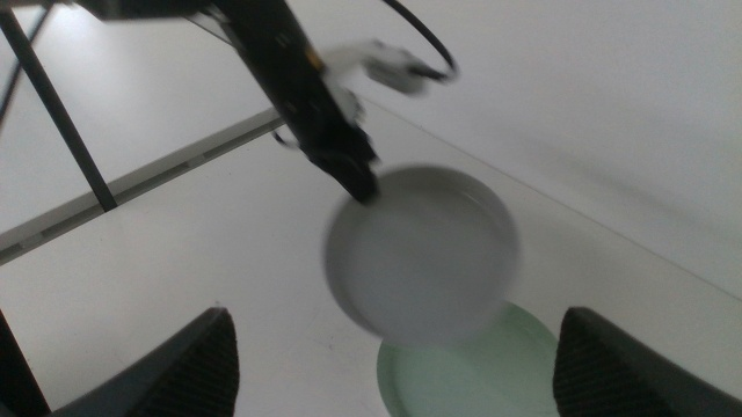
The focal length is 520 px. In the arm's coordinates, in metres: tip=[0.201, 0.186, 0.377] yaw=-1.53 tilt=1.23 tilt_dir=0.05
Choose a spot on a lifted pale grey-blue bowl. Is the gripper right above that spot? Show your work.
Lifted pale grey-blue bowl: pixel (423, 255)
Spot straight below the gripper: below the picture
Offset right in the picture ≈ 0.031 m
Offset up in the picture ≈ 0.238 m
Picture right, in the arm's axes = (cos(yaw), sin(yaw)) = (cos(-1.53), sin(-1.53)) = (0.041, -0.999)
Picture up, in the arm's axes = (-sin(yaw), cos(yaw)) = (0.999, 0.041)
Move = offset right · picture right + offset up · picture up = 0.031 · (0.041, -0.999) + 0.238 · (0.999, 0.041) = (0.239, -0.021) m
New position = tip + move = (0.201, 0.186) + (0.239, -0.021) = (0.440, 0.165) m
Length of the move = √(0.239² + (-0.021)²) = 0.240 m
Lined up (within 0.02 m)? 0.240 ≥ 0.02, so no
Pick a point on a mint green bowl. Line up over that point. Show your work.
Mint green bowl: pixel (487, 371)
Spot straight below the gripper: below the picture
Offset right in the picture ≈ 0.096 m
Offset up in the picture ≈ 0.220 m
Picture right, in the arm's axes = (cos(yaw), sin(yaw)) = (cos(-1.53), sin(-1.53)) = (0.041, -0.999)
Picture up, in the arm's axes = (-sin(yaw), cos(yaw)) = (0.999, 0.041)
Move = offset right · picture right + offset up · picture up = 0.096 · (0.041, -0.999) + 0.220 · (0.999, 0.041) = (0.224, -0.087) m
New position = tip + move = (0.201, 0.186) + (0.224, -0.087) = (0.425, 0.099) m
Length of the move = √(0.224² + (-0.087)²) = 0.240 m
Lined up before the move (within 0.02 m)? 0.240 ≥ 0.02, so no
